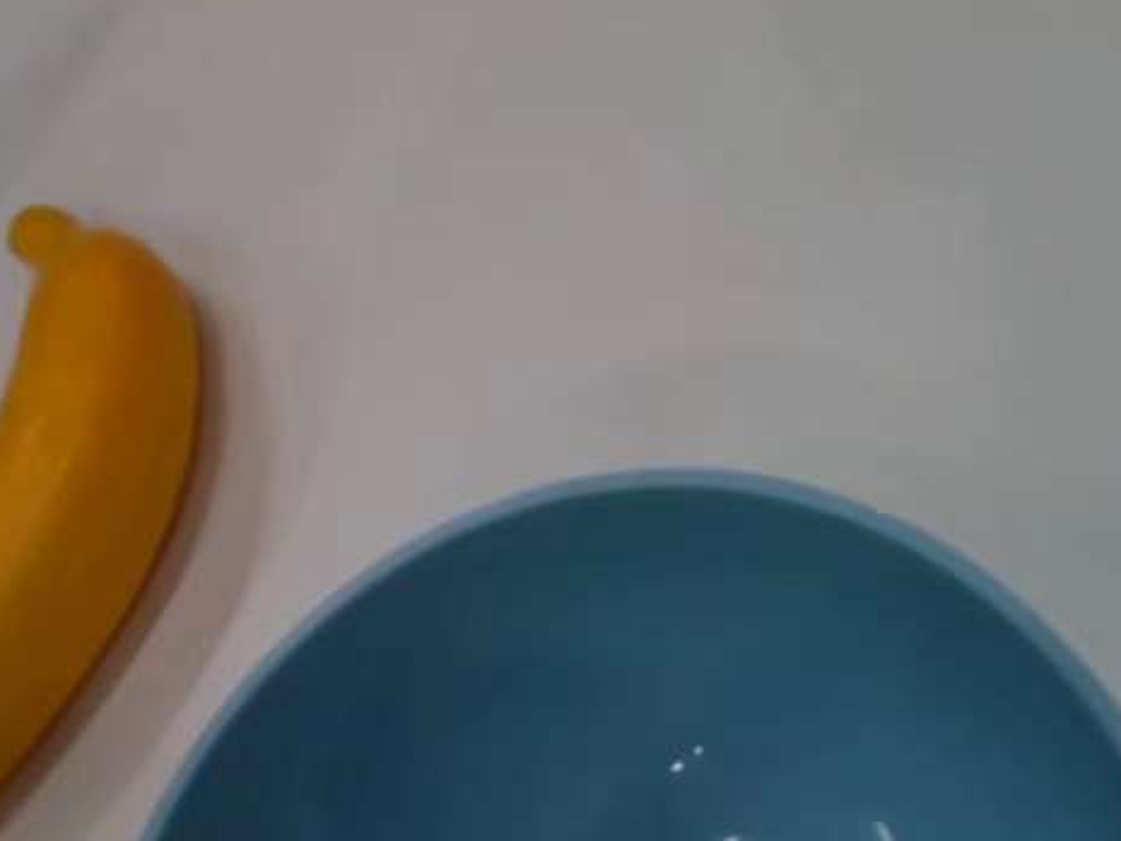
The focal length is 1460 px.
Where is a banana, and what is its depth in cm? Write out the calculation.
Pixel: (59, 500)
Opposite edges: (8, 782), (126, 233)
Size in pixels = √((126 - 8)² + (782 - 233)²) = 562 px
True size ≈ 12.1 cm
Depth = focal length · true size / size in pixels = 1460 · 12.1 / 562 = 31.4 cm
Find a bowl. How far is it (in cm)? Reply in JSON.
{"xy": [676, 789], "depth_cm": 24.4}
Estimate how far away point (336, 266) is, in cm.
33.7
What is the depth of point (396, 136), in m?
0.347
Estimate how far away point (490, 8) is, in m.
0.355
